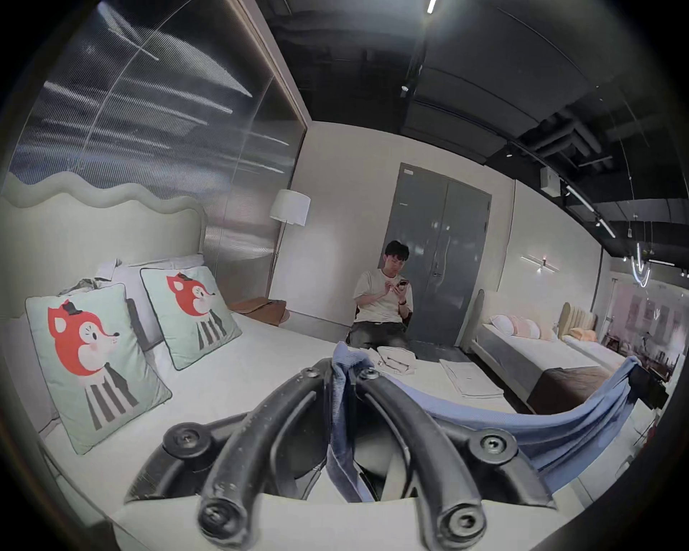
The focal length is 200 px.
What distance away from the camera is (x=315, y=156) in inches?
97.31

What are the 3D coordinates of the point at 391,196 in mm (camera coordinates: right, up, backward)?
(607, 1027, -2473)

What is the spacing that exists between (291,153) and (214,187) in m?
1.458

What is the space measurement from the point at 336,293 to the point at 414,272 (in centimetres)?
105.9

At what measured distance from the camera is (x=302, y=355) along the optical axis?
0.902 meters

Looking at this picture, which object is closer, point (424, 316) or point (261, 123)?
point (261, 123)

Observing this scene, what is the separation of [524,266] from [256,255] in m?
3.814

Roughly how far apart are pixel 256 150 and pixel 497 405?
2537 millimetres

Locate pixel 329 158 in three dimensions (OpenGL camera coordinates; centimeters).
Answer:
(-20.4, 157.1, -246.2)

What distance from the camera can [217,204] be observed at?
1.288 meters

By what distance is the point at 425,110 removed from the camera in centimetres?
168.4

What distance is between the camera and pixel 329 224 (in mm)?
2564

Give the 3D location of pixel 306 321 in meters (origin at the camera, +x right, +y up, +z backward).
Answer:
(-0.491, -0.592, -2.541)

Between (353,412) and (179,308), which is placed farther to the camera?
(179,308)

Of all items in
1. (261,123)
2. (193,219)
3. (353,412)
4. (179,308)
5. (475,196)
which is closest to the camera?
(353,412)

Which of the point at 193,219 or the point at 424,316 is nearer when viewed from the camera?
the point at 193,219

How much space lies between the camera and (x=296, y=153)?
242.5 cm

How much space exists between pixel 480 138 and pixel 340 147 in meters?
1.846

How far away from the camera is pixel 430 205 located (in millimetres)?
2454

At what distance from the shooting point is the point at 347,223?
2.550m

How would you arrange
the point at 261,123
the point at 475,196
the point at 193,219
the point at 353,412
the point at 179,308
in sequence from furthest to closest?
the point at 475,196, the point at 261,123, the point at 193,219, the point at 179,308, the point at 353,412

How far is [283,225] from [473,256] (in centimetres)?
265.7

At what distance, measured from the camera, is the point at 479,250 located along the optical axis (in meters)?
2.473
